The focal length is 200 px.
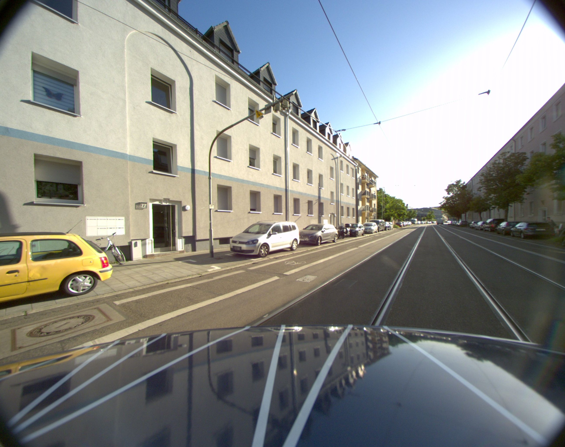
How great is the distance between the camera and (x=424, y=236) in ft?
68.1

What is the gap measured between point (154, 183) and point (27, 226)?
12.8 feet

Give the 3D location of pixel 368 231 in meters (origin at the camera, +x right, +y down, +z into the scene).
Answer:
(10.97, 0.74, 25.55)

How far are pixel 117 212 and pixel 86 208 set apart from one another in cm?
84

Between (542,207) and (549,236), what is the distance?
10224 mm

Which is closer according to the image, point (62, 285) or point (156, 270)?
point (62, 285)

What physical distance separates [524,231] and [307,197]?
18.7 metres

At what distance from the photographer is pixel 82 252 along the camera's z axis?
14.7 feet

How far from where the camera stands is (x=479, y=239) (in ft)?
56.2

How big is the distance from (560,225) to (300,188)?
2511cm

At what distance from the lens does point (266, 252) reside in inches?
357

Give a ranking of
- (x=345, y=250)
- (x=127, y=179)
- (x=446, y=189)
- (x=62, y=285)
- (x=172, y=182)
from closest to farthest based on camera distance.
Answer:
(x=62, y=285)
(x=127, y=179)
(x=172, y=182)
(x=345, y=250)
(x=446, y=189)

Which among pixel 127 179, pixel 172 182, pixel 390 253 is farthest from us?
pixel 390 253

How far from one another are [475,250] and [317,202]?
12910 mm

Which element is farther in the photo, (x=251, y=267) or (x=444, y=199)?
(x=444, y=199)

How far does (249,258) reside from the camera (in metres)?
9.42

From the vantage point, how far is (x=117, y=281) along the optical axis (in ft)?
19.2

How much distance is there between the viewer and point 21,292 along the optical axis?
147 inches

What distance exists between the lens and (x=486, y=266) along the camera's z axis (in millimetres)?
7218

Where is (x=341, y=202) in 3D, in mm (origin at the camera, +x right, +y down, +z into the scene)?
(7807, -3164, 26870)

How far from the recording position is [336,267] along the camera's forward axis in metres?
7.59

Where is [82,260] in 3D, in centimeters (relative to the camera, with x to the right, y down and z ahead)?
(-452, 77, 445)
